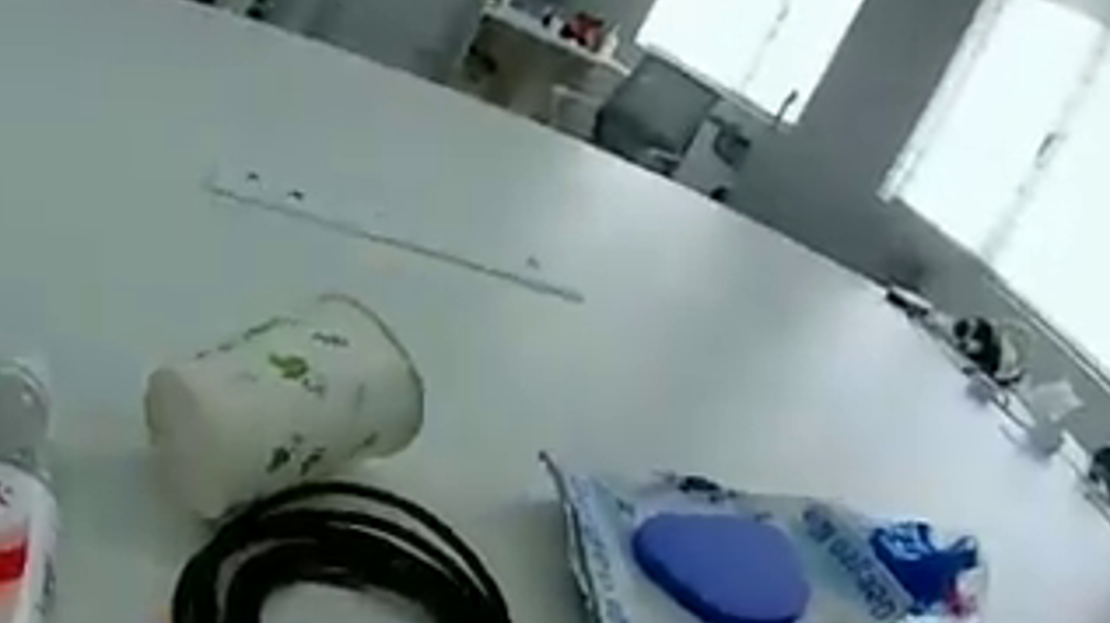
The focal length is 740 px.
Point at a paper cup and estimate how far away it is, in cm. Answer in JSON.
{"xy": [306, 393], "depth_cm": 23.9}
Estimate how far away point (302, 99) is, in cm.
70.1
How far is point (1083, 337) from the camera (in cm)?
180.0
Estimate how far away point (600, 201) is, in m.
0.874
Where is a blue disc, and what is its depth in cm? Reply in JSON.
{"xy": [726, 565], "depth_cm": 32.8}
